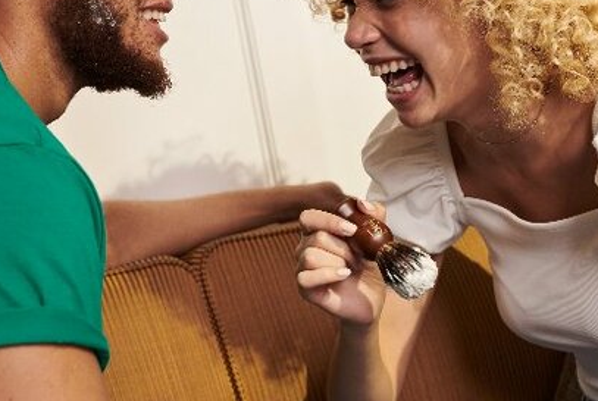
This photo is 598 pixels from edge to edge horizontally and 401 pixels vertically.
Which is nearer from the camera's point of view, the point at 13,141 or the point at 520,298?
the point at 13,141

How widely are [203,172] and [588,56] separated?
34.4 inches

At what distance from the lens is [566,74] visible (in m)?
1.75

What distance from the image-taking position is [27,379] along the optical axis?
1.16 meters

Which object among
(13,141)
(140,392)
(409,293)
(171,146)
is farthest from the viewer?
(171,146)

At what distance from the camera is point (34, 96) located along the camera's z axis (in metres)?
1.55

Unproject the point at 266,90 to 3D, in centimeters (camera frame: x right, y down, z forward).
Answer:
(-6, -19, 245)

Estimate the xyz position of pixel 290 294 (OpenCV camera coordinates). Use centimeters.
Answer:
(-1, 14, 213)

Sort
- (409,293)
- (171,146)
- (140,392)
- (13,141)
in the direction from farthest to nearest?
1. (171,146)
2. (140,392)
3. (409,293)
4. (13,141)

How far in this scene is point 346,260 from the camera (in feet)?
5.68

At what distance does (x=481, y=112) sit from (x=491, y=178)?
137 mm

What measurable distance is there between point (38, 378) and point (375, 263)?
2.51 ft

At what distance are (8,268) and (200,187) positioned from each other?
4.11 feet

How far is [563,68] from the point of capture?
1.73 meters

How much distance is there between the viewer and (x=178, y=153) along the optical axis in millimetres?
2402

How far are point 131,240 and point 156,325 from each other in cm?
17

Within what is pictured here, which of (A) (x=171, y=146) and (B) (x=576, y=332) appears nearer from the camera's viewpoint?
(B) (x=576, y=332)

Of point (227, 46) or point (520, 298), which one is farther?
point (227, 46)

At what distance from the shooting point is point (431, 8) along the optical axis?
179cm

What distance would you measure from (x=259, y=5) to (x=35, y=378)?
4.51 ft

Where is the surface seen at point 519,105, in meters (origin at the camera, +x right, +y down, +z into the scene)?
(0.28, -0.12, 1.76)

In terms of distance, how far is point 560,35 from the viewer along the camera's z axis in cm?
173

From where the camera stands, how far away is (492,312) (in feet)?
7.24
